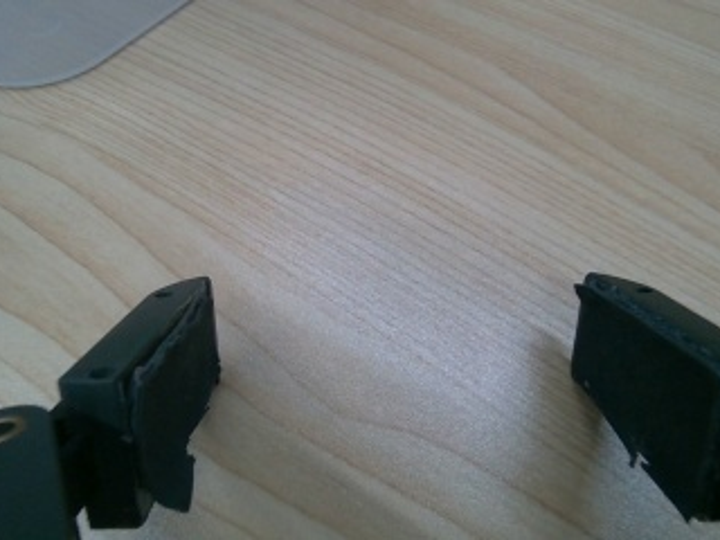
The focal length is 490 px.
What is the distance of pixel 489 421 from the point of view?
98 mm

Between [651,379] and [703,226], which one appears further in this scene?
[703,226]

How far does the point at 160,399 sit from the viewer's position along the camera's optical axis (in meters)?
0.066

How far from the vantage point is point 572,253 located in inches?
4.61

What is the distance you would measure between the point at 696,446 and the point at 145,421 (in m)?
0.071

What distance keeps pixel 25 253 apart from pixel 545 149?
5.33 inches

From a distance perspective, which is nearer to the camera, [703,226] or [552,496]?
[552,496]

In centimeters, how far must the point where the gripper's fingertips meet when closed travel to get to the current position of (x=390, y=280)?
0.4

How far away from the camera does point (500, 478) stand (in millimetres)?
93

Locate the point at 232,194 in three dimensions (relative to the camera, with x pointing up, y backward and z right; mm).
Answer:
(19, -125, -33)

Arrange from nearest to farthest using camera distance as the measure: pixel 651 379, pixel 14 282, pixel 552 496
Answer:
1. pixel 651 379
2. pixel 552 496
3. pixel 14 282

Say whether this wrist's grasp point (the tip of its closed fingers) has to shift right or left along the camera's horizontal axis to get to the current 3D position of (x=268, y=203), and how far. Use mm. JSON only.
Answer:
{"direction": "left", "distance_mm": 31}

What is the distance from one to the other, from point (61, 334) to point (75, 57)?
0.096m

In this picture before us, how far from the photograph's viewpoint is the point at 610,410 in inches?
3.20

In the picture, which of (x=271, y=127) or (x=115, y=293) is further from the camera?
(x=271, y=127)

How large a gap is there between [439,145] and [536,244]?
0.125 feet

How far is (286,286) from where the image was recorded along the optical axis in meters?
0.112

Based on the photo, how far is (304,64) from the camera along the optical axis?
0.150 meters

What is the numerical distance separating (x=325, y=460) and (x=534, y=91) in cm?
11.8

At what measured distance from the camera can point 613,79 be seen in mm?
147

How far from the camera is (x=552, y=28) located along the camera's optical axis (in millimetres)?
159

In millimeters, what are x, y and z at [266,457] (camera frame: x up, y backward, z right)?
(-36, -94, -18)

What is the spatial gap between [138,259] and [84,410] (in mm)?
63

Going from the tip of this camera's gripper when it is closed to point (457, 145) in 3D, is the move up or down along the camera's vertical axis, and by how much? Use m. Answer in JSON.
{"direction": "up", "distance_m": 0.041}

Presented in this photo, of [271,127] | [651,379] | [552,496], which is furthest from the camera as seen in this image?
[271,127]

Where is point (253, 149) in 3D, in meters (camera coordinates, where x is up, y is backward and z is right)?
(0.033, -0.133, -0.029)

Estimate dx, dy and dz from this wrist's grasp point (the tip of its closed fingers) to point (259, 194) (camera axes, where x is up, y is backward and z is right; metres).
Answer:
(0.026, -0.013, -0.033)
